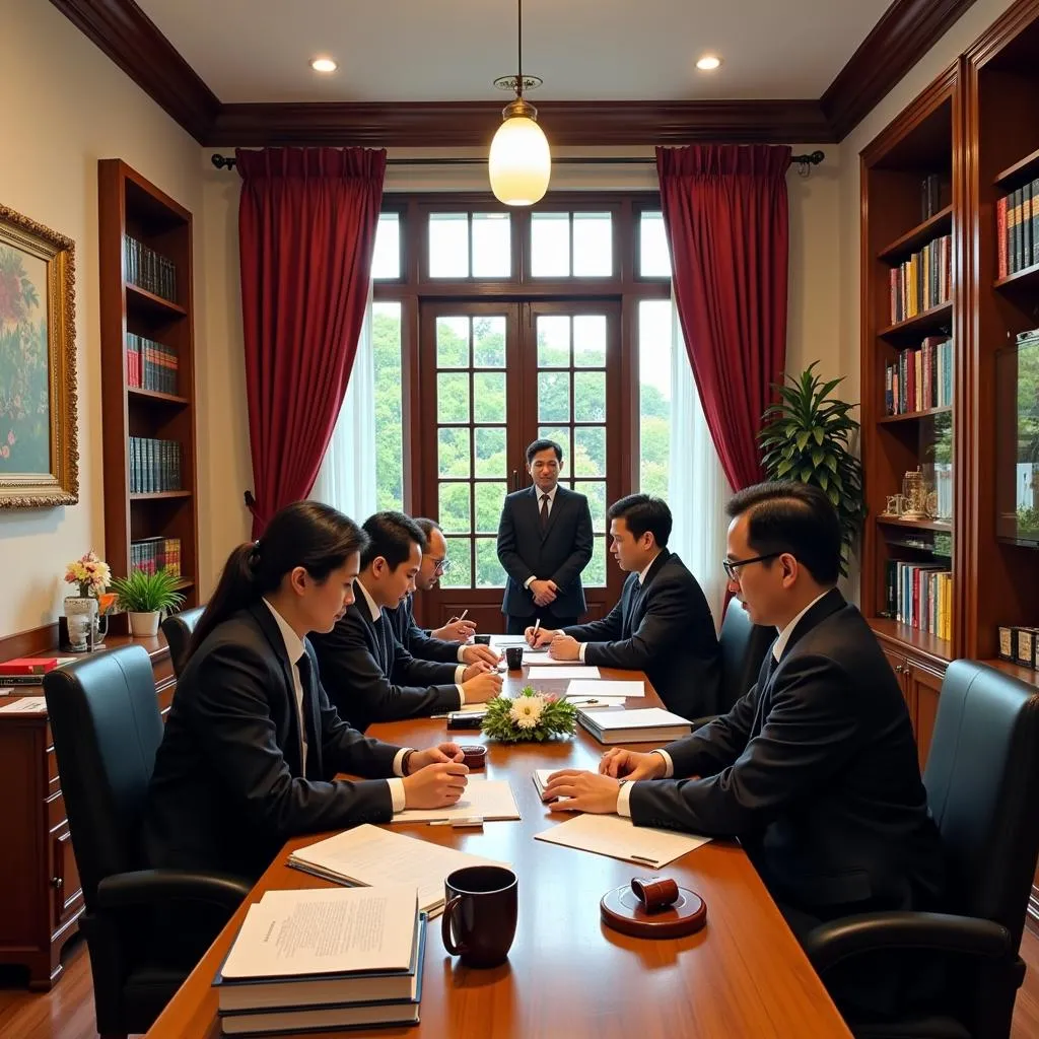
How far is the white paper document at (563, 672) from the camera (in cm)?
300.4
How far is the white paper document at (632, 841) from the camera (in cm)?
160.2
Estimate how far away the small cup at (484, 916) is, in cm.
116.9
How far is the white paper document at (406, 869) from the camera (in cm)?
149.7
